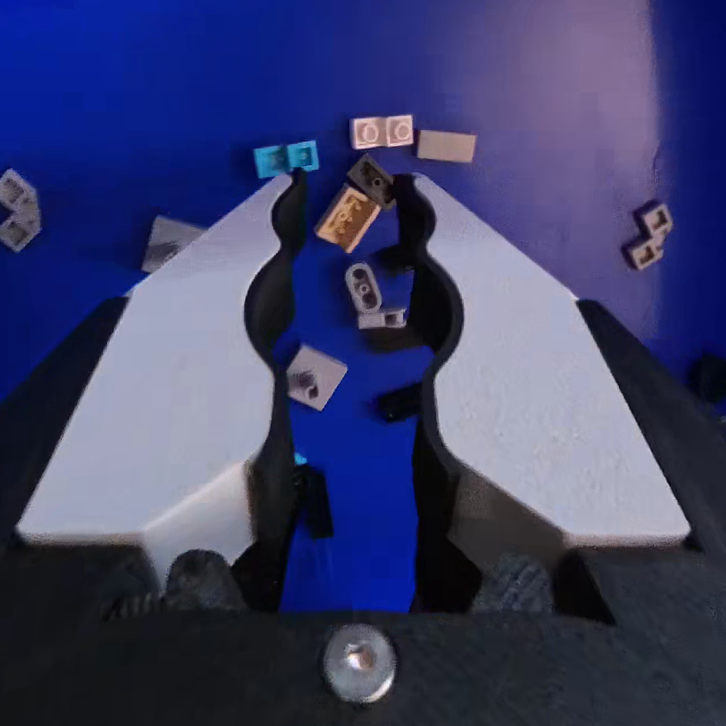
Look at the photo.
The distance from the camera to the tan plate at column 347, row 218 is 6.5 inches.
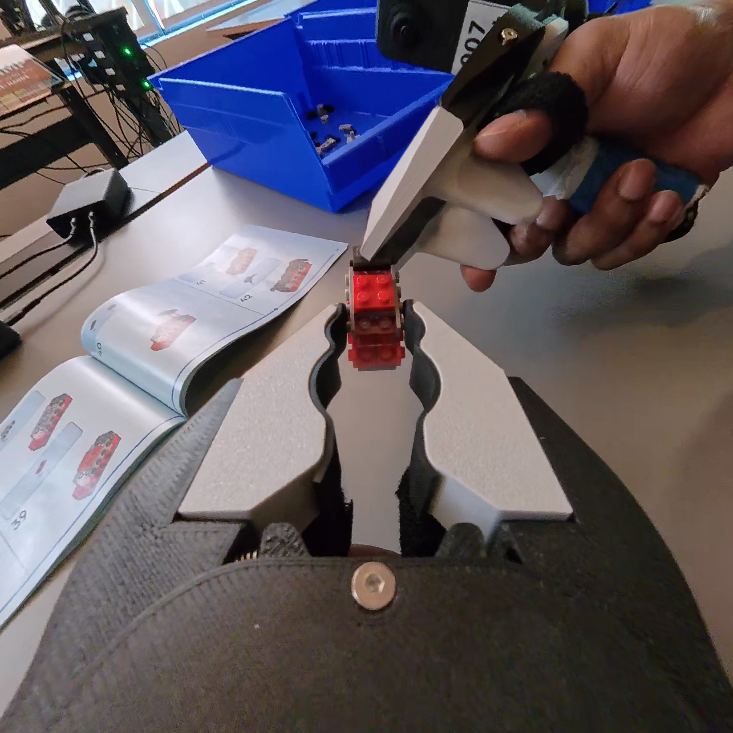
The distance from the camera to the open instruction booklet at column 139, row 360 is 9.2 inches.
